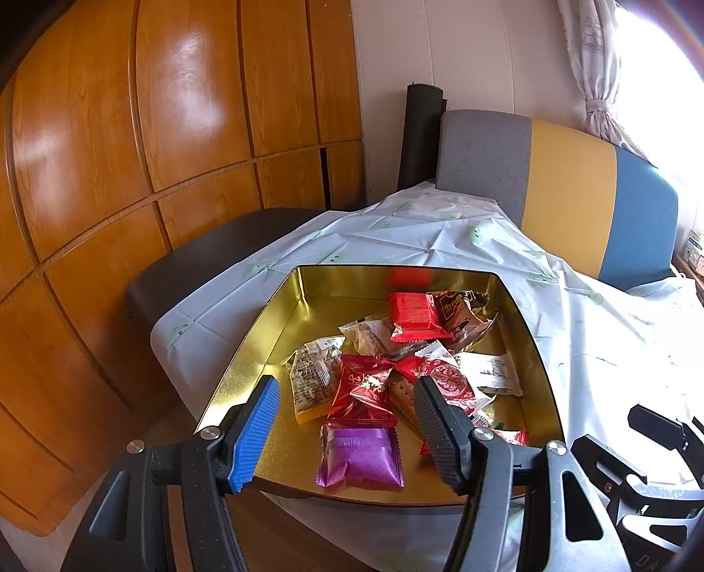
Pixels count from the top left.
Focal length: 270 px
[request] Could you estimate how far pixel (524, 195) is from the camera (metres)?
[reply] The z-distance from the camera to pixel (524, 195) is 0.778 m.
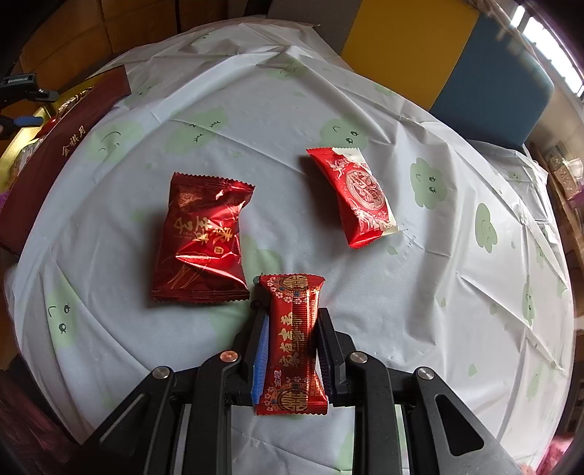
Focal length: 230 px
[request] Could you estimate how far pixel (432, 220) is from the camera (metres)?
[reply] The z-distance from the camera to pixel (432, 220) is 0.164 m.
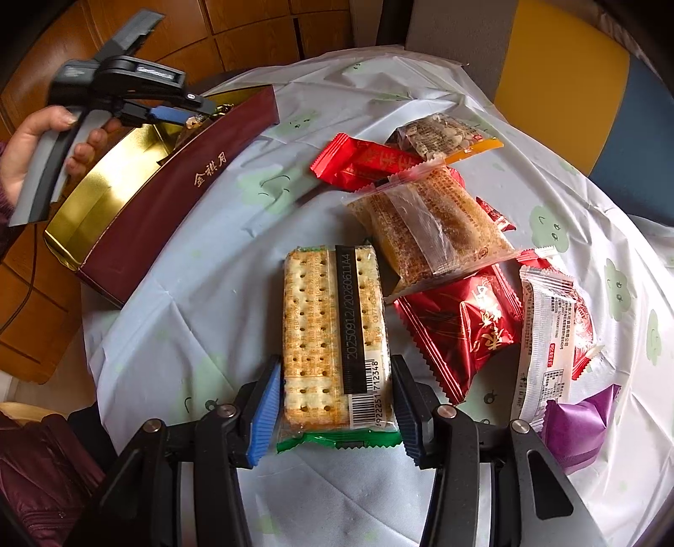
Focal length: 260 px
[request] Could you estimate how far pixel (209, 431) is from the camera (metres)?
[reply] The z-distance from the camera to pixel (209, 431) is 0.064 m.
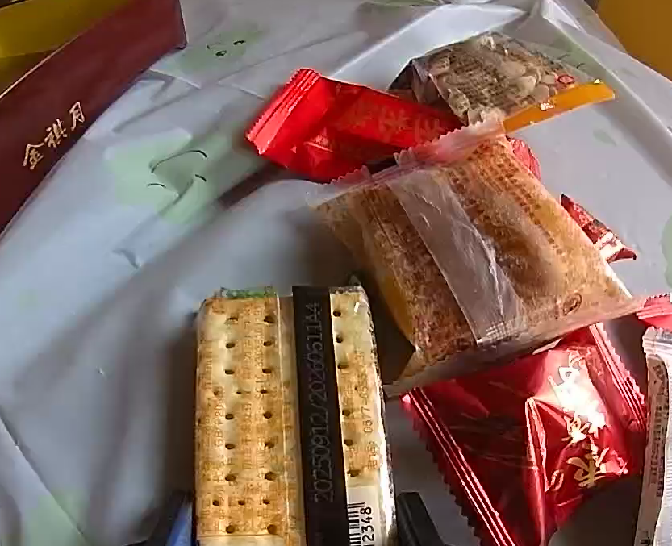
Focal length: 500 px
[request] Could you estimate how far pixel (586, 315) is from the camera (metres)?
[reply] The z-distance from the camera to pixel (586, 315) is 0.116 m.
